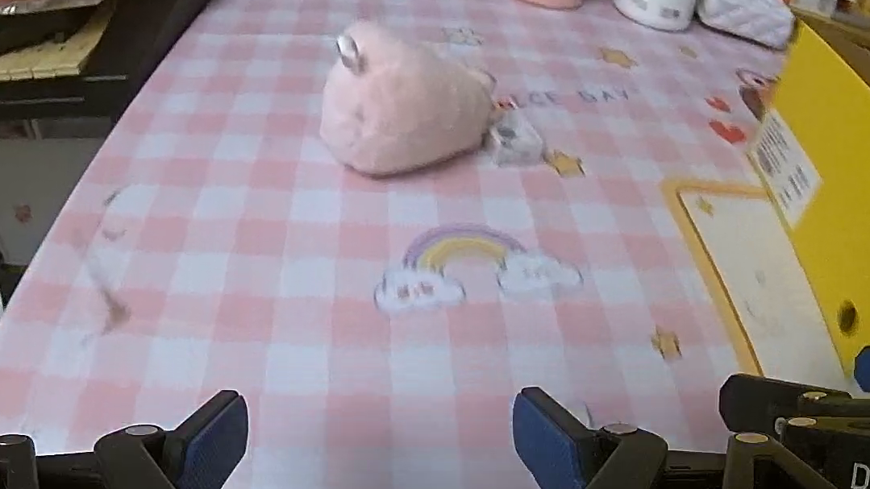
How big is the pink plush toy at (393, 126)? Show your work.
Real size ≈ 7.5 cm
Edge pixels: (371, 175), (429, 48)
Size in pixels = sqrt((429 - 371)^2 + (175 - 48)^2) = 140 px
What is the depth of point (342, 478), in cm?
21.4
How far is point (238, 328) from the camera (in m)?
0.260
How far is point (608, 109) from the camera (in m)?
0.421
